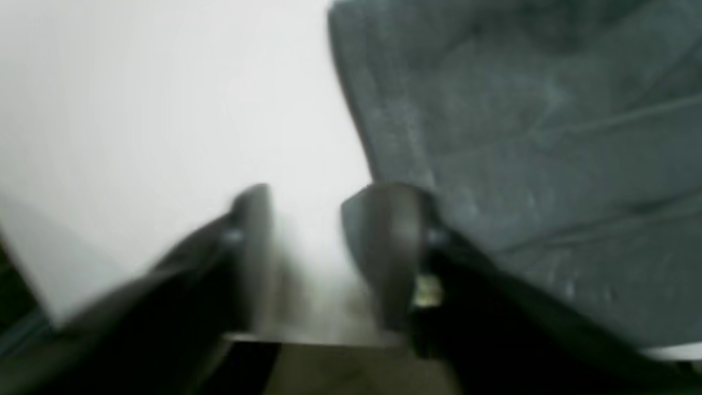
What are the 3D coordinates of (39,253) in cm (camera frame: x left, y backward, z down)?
(18.2, -19.7, 3.2)

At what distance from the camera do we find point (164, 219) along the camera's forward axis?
0.553 feet

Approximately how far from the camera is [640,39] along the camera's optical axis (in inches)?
4.75

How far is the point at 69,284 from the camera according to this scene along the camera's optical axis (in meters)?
0.20

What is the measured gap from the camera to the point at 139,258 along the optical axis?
0.18 m

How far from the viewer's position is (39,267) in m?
0.20

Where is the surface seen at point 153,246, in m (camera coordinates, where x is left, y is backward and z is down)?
(0.102, -0.177, 0.025)

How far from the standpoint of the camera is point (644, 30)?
121 mm

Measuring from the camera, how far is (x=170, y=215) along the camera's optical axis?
16.7cm

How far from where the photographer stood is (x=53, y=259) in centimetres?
19.8

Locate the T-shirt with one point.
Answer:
(548, 147)
